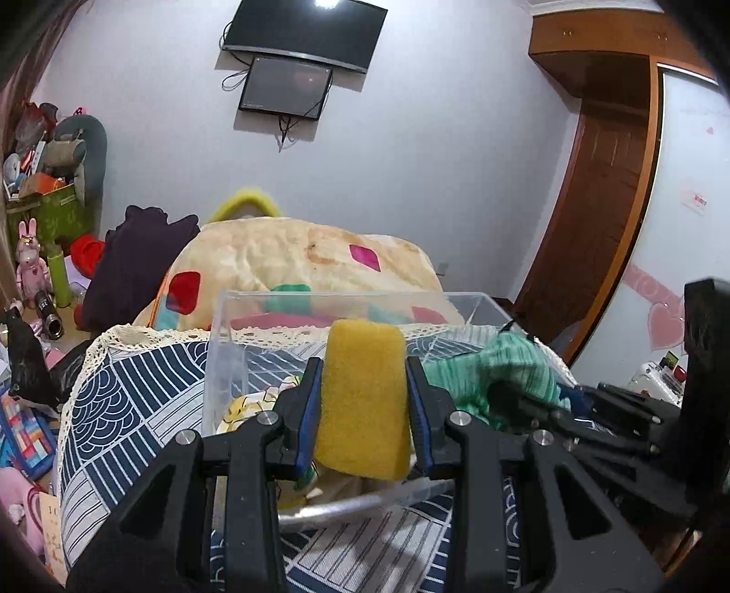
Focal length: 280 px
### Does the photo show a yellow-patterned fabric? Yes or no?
Yes

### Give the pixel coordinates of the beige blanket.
(310, 256)

